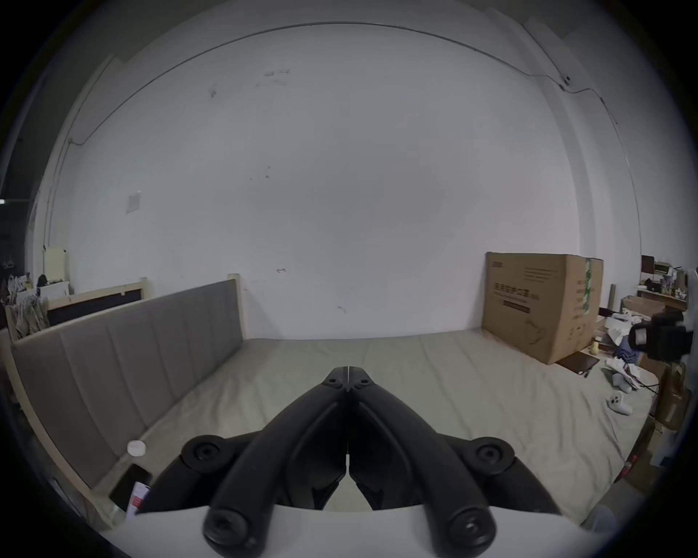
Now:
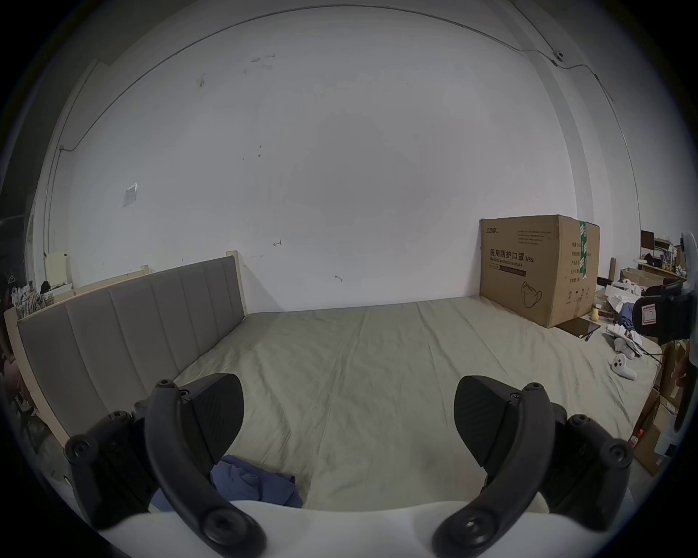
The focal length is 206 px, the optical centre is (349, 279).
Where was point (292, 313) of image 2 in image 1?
[293, 342]
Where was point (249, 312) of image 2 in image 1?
[248, 337]
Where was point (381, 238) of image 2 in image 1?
[387, 270]
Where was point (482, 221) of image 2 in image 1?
[488, 254]
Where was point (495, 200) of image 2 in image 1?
[501, 232]
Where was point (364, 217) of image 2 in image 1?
[370, 247]
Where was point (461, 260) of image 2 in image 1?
[464, 293]
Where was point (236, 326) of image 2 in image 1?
[234, 352]
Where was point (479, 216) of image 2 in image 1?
[485, 249]
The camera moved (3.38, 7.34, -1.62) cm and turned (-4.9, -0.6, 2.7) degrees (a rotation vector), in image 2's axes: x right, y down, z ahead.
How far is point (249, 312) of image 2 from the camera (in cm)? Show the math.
Match in image 1: (248, 337)
Lens distortion: too large to triangulate
Estimated depth ≈ 117.6 cm
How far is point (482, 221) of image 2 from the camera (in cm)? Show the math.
Match in image 1: (488, 254)
Lens distortion: too large to triangulate
Estimated depth ≈ 111.2 cm
